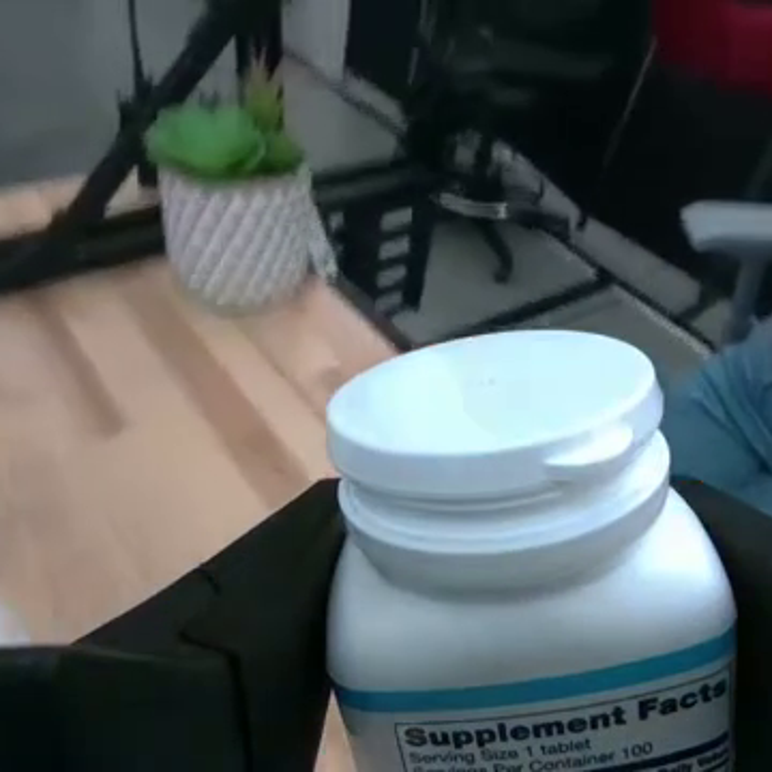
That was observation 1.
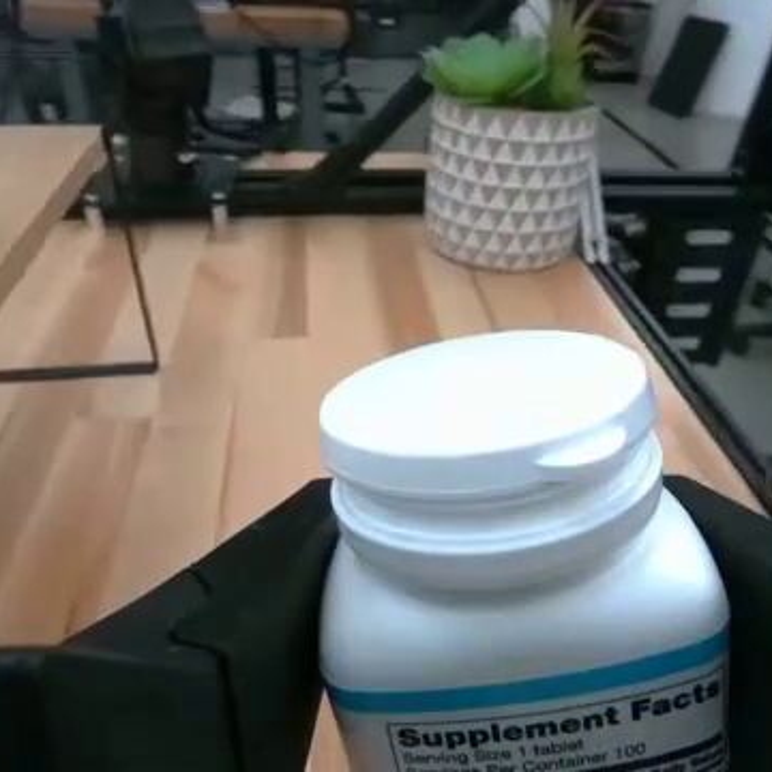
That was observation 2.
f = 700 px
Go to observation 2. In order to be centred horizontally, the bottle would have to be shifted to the left.
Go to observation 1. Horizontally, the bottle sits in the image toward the right.
